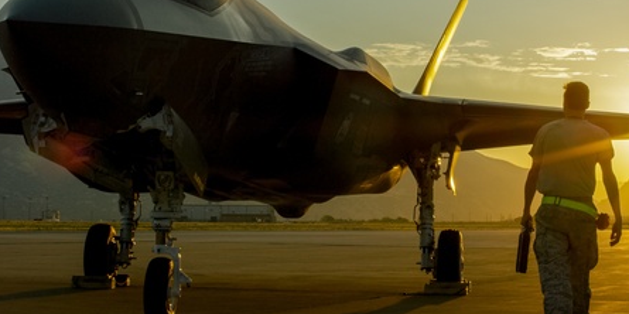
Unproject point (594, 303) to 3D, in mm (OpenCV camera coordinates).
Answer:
(3262, 1713, 12079)

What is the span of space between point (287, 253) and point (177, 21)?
15.9 m

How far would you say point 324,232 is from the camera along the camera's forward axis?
4847 cm

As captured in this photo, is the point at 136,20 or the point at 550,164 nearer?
the point at 550,164

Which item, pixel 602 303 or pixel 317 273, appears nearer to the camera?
pixel 602 303

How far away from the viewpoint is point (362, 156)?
526 inches

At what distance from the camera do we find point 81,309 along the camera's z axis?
468 inches

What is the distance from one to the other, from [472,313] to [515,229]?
49.0 metres

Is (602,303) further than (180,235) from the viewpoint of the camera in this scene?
No

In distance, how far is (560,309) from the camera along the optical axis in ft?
23.9

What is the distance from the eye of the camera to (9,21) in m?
8.64

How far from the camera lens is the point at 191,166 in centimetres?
1062

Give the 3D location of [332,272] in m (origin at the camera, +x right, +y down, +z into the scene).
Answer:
(0.33, 2.00, 18.40)

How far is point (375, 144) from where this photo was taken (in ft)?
44.5

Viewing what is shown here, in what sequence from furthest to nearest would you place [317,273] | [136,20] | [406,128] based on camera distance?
[317,273] → [406,128] → [136,20]

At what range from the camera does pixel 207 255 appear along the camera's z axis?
24.8 metres

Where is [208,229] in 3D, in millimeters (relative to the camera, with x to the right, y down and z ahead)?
(-5697, 3956, 58387)

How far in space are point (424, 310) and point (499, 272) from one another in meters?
7.52

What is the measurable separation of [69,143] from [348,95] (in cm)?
316

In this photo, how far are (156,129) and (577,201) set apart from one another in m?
4.08

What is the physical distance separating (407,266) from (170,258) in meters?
10.6

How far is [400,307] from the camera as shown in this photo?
39.6ft

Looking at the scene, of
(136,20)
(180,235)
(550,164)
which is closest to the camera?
(550,164)
